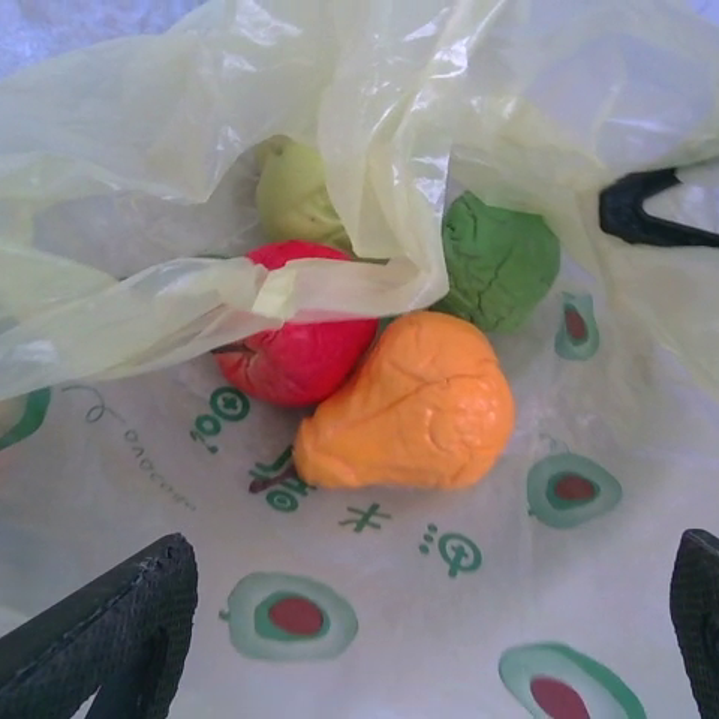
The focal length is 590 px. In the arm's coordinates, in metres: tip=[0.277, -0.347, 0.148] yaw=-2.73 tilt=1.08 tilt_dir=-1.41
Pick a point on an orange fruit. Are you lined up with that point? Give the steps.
Orange fruit: pixel (406, 405)
Going straight down, the gripper lands at: (270, 647)
Gap right in the image ≈ 0.030 m
Gap up in the image ≈ 0.079 m
Image right, in the arm's axes = (cos(yaw), sin(yaw)) = (cos(-2.73), sin(-2.73)) = (-0.916, -0.400)
Image up, in the arm's axes = (-sin(yaw), cos(yaw)) = (0.400, -0.916)
Move = gap right × image right + gap up × image up = 0.030 × (-0.916, -0.400) + 0.079 × (0.400, -0.916) = (0.004, -0.084) m
Target = tip + move = (0.277, -0.347) + (0.004, -0.084) = (0.281, -0.431) m
Distance to move = √(0.004² + (-0.084)²) = 0.084 m
Lined up (within 0.02 m)? 0.084 ≥ 0.02, so no
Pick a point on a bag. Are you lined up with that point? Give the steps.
Bag: pixel (129, 135)
Going straight down, the gripper lands at: (270, 647)
Gap right in the image ≈ -0.077 m
Gap up in the image ≈ 0.129 m
Image right, in the arm's axes = (cos(yaw), sin(yaw)) = (cos(-2.73), sin(-2.73)) = (-0.916, -0.400)
Image up, in the arm's axes = (-sin(yaw), cos(yaw)) = (0.400, -0.916)
Move = gap right × image right + gap up × image up = -0.077 × (-0.916, -0.400) + 0.129 × (0.400, -0.916) = (0.122, -0.087) m
Target = tip + move = (0.277, -0.347) + (0.122, -0.087) = (0.399, -0.434) m
Distance to move = √(0.122² + (-0.087)²) = 0.150 m
Lined up (within 0.02 m)? 0.150 ≥ 0.02, so no
